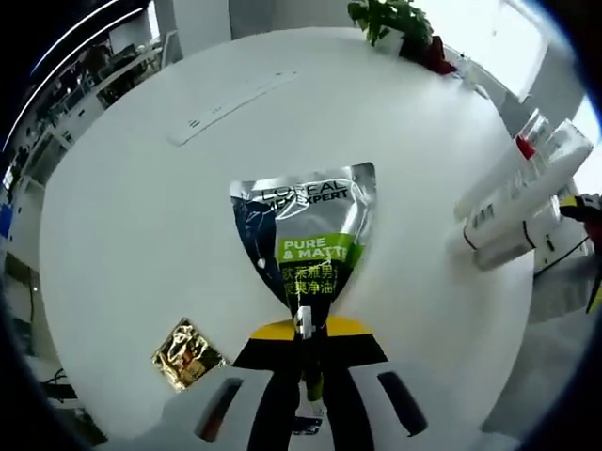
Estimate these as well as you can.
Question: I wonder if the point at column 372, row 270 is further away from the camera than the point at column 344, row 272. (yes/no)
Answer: Yes.

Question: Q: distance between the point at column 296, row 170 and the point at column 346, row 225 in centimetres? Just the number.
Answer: 10.4

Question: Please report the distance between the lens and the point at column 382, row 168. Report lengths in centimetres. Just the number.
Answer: 21.2

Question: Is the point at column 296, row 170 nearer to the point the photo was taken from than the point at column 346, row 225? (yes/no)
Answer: No.

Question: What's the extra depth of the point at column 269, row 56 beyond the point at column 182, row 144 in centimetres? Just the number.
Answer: 16.5

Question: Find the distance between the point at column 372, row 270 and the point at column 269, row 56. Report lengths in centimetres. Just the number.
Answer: 55.7

